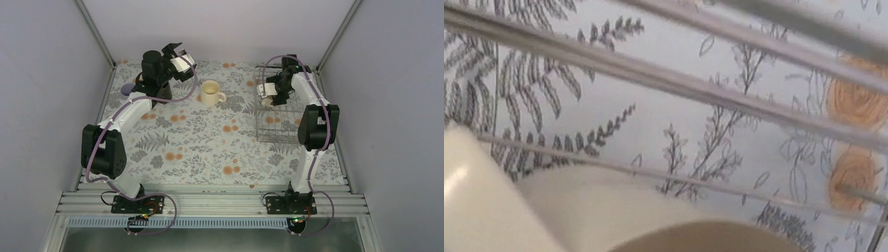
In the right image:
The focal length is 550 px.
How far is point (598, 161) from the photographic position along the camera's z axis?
196 mm

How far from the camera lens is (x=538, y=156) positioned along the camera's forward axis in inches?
7.26

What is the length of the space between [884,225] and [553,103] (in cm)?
17.6

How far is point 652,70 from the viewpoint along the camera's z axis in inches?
7.87

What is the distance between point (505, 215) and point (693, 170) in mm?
133

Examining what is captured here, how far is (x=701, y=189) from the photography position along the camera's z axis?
22.1 centimetres

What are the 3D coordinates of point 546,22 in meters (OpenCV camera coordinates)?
(-0.040, -0.034, 0.178)

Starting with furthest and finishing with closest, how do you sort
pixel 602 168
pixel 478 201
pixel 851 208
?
pixel 851 208 > pixel 602 168 > pixel 478 201

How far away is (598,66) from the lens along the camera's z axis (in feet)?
0.62

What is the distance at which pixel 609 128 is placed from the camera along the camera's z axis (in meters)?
0.20

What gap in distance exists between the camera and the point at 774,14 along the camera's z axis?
221mm

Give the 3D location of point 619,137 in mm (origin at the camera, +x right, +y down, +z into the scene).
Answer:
(-17, 4, 199)

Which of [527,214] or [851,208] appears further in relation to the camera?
[851,208]

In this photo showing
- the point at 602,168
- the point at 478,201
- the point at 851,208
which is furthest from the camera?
the point at 851,208

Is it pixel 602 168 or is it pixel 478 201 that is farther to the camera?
pixel 602 168

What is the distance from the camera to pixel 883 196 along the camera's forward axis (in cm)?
27.2

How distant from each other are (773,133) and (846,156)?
0.142 feet

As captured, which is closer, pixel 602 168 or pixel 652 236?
pixel 652 236

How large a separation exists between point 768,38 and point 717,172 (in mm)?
55

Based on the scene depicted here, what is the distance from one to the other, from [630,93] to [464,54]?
0.06m

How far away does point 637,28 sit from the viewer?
0.19 m

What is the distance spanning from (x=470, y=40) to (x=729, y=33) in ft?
0.31

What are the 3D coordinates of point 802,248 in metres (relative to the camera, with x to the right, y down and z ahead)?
(0.060, 0.056, 0.254)
